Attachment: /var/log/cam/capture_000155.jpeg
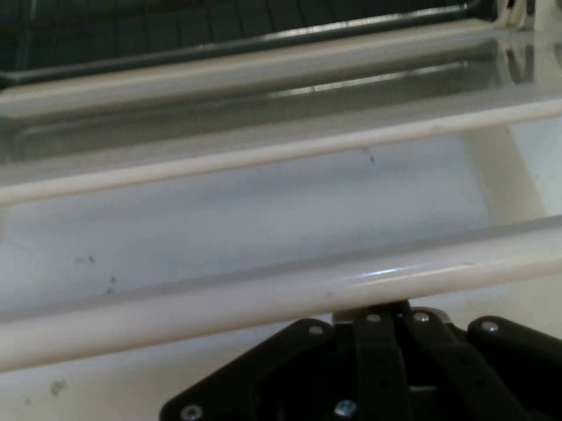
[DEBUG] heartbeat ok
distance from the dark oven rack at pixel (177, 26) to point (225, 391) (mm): 359
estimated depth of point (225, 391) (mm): 108
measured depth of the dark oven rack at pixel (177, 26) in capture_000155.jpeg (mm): 411
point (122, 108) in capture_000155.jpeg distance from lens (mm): 385
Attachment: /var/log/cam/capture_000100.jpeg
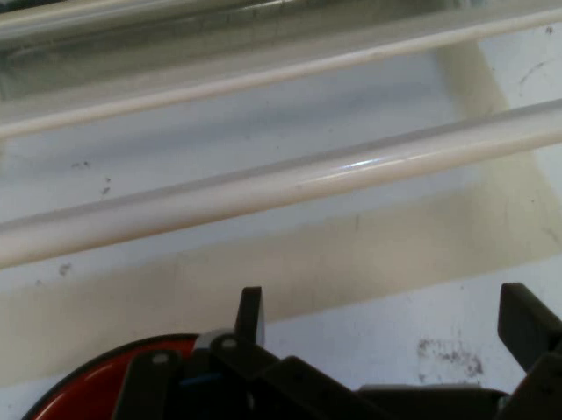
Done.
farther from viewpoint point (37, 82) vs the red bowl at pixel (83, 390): point (37, 82)
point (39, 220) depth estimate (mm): 202
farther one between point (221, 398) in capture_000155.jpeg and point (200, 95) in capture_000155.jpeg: point (200, 95) in capture_000155.jpeg
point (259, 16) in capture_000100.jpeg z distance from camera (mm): 435
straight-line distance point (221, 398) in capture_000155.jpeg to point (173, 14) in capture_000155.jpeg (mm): 376
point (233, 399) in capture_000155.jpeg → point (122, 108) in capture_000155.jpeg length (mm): 319
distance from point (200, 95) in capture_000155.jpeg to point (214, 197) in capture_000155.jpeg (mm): 76
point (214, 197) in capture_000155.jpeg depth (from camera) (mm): 375
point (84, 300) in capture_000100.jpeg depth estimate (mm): 326
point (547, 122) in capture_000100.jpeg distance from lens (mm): 210
